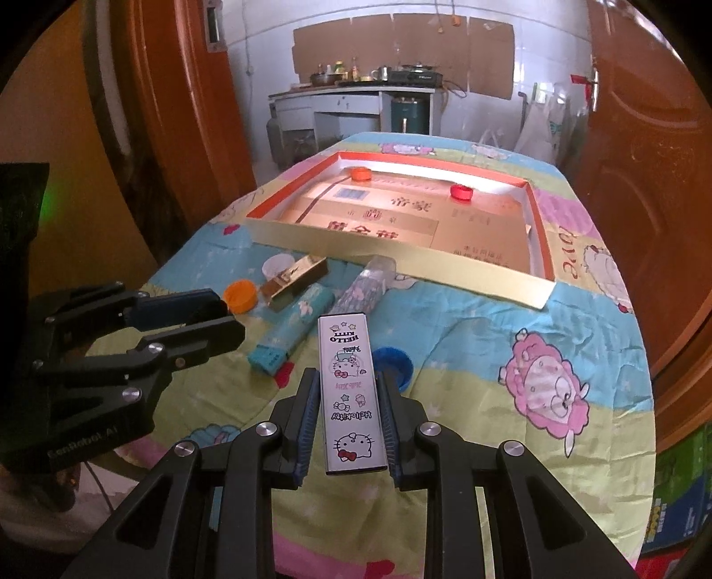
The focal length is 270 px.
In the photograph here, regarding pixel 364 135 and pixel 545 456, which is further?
pixel 364 135

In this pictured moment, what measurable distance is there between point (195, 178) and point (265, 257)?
0.589ft

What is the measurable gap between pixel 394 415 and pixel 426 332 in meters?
0.109

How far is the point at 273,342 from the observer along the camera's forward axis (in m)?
0.182

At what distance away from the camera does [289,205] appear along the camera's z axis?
1.053ft

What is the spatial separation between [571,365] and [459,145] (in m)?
0.559

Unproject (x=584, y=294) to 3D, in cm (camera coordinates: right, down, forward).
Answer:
(22.9, -1.0, 19.8)

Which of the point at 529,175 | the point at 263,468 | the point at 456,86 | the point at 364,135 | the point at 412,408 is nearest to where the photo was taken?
the point at 263,468

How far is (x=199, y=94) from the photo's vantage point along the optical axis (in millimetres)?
237

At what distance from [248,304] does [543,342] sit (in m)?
0.236

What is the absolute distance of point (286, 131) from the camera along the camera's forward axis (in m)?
1.782

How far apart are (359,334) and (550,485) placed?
0.342 ft

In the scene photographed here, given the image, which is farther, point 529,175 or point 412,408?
point 529,175

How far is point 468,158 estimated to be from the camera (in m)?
0.447

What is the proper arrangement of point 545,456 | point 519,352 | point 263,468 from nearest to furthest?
point 263,468
point 545,456
point 519,352

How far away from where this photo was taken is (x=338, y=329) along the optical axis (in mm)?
134

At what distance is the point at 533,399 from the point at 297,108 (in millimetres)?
2119

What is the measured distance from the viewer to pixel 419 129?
148.8cm

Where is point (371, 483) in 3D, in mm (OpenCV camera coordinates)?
(11, 95, 124)

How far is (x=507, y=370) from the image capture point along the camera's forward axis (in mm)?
160

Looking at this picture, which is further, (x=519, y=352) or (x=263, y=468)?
(x=519, y=352)

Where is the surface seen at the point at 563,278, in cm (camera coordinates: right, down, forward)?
(21.2, -2.7, 21.5)

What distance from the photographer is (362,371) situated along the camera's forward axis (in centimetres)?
12.0
